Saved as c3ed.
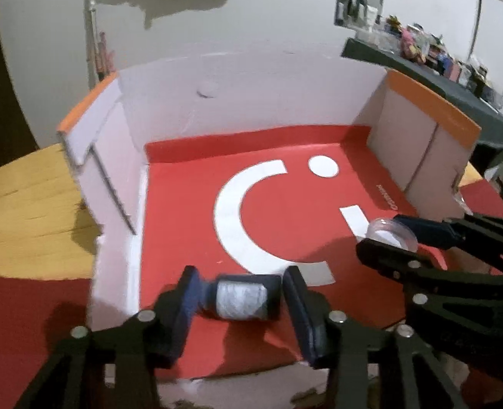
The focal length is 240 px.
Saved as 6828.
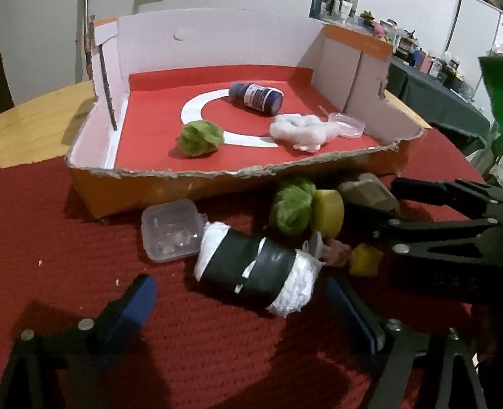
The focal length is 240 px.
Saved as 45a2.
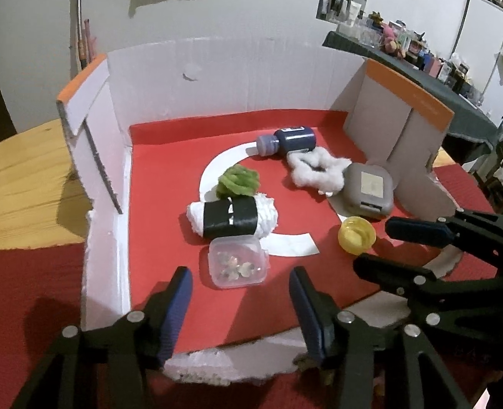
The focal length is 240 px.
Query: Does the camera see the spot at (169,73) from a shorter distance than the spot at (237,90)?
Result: Yes.
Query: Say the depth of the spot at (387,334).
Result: About 0.067m.
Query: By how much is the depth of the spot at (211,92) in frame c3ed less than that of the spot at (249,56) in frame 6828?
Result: 0.081m.
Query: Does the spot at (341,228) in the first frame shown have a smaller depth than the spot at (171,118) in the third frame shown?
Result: Yes.
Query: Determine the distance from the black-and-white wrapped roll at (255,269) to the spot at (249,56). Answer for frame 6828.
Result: About 0.279m.
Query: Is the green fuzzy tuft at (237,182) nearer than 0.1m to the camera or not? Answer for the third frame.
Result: No.
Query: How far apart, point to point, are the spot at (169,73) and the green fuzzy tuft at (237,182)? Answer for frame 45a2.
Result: About 0.122m.
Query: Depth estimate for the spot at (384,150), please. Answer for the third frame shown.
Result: About 0.231m.
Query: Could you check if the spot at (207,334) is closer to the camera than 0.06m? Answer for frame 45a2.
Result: No.
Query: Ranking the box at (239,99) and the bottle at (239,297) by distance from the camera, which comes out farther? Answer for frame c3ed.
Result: The box.
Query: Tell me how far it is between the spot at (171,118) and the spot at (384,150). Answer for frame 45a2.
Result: About 0.231m.
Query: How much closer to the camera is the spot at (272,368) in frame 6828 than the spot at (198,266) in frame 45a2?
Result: 0.058m.
